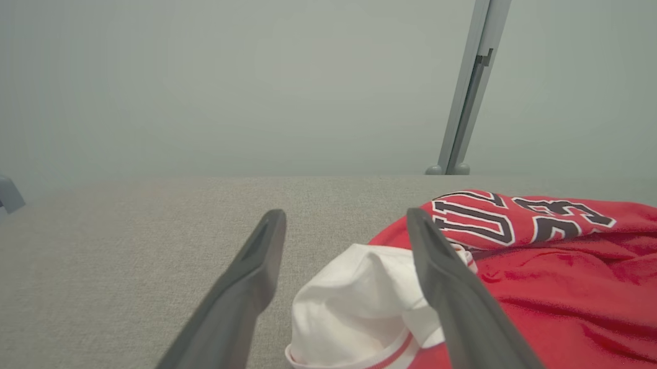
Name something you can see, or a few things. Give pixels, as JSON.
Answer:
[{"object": "white cloth", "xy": [358, 300]}]

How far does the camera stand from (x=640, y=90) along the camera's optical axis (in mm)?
639

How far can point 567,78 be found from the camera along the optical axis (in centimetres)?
62.9

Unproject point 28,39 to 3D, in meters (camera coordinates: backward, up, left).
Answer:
(-0.536, 0.250, 0.514)

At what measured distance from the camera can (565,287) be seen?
187 mm

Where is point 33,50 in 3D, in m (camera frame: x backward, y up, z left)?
(-0.546, 0.234, 0.513)

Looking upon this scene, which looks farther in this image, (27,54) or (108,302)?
(27,54)

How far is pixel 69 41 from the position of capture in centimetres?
54.5

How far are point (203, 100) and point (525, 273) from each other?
1.988 feet

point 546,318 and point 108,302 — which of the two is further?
point 108,302

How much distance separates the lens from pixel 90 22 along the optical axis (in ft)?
1.746

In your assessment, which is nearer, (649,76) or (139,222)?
(139,222)

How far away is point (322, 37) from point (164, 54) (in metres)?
0.286

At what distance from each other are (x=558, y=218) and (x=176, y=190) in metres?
0.392

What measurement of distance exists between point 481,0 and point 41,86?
83.1 centimetres

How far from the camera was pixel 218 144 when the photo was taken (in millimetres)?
660

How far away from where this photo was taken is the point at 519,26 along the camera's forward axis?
579 millimetres

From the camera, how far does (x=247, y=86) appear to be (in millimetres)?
605
